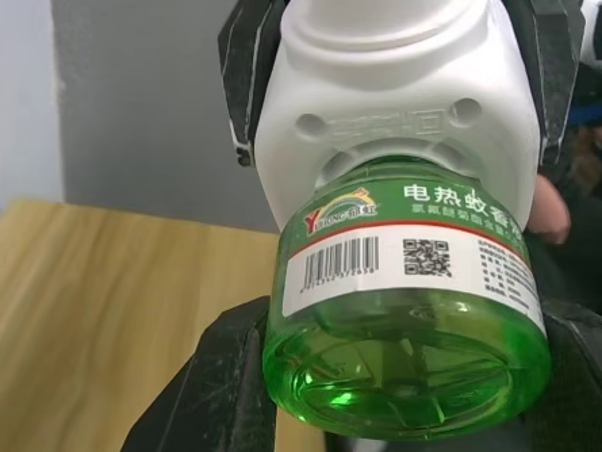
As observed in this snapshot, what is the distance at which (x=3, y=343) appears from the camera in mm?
415

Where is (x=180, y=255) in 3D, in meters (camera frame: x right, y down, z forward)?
(-0.118, 0.030, 0.542)

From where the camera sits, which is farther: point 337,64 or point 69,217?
point 69,217

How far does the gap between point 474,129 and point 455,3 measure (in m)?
0.020

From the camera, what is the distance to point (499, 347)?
0.066 meters

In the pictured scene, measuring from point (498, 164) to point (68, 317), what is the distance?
16.78 inches

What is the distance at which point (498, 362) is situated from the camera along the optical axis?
68mm

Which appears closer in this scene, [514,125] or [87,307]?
[514,125]

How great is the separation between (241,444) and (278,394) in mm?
16

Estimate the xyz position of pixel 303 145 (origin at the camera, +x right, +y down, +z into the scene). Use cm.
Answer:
(0.1, -1.4, 9.8)

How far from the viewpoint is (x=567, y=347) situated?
68 millimetres

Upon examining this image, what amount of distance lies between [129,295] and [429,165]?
1.447ft

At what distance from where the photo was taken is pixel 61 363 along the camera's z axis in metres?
0.406

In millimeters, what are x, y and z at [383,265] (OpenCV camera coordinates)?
(10, 5, 66)

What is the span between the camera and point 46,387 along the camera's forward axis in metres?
0.385

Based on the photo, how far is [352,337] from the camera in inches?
2.63

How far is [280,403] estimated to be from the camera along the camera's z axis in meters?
0.081

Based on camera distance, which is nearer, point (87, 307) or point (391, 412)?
point (391, 412)

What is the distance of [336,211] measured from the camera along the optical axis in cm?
7.6

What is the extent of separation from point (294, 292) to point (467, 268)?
0.076 ft

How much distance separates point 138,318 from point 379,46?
1.365ft
